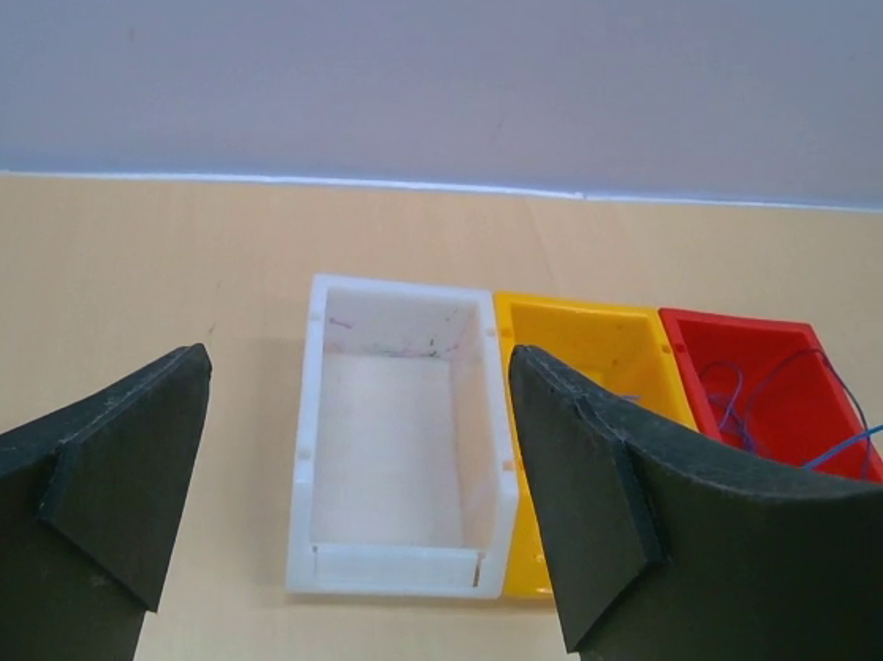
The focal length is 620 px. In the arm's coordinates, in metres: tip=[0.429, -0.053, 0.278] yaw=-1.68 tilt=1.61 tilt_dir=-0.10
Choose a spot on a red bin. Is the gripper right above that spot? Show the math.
Red bin: at (758, 394)
Spot straight below the gripper: (302, 627)
Offset right in the picture ≈ 0.331 m
Offset up in the picture ≈ 0.162 m
Picture right, in the arm's axes = (cos(yaw), sin(yaw)) = (cos(-1.68), sin(-1.68)) = (-0.109, -0.994)
Picture up, in the arm's axes = (-sin(yaw), cos(yaw)) = (0.994, -0.109)
Move = offset right × picture right + offset up × picture up = 0.331 × (-0.109, -0.994) + 0.162 × (0.994, -0.109) = (0.125, -0.347) m
New position = tip + move = (0.429, -0.053) + (0.125, -0.347) = (0.554, -0.400) m
Distance to move = √(0.125² + (-0.347)²) = 0.369 m
Lined up (within 0.02 m)? 0.369 ≥ 0.02, so no
